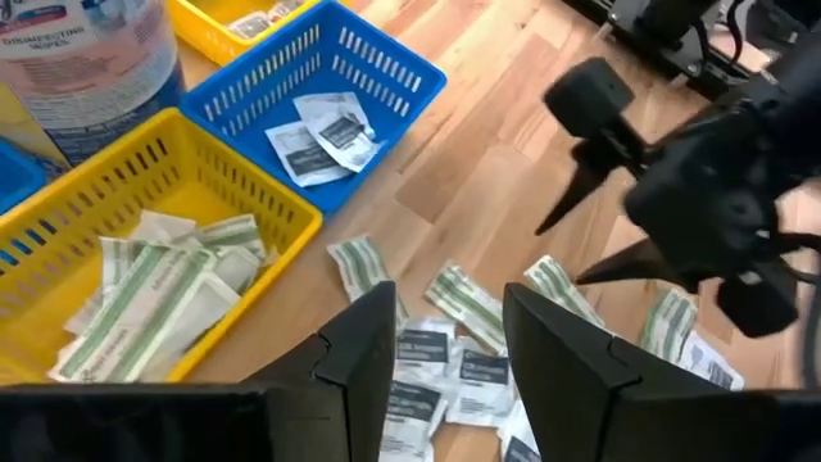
To open up space between the gripper and the yellow bin near (141,257), which way should the gripper move sideways?
=> right
In the photo, is the blue bin near (336,95) right or left of the yellow bin near (141,257)?
=> right
If the robot picked up the yellow bin near (141,257) and carried it to the blue bin near (336,95), would that object end up farther from the camera or closer to it than where it started?
=> farther
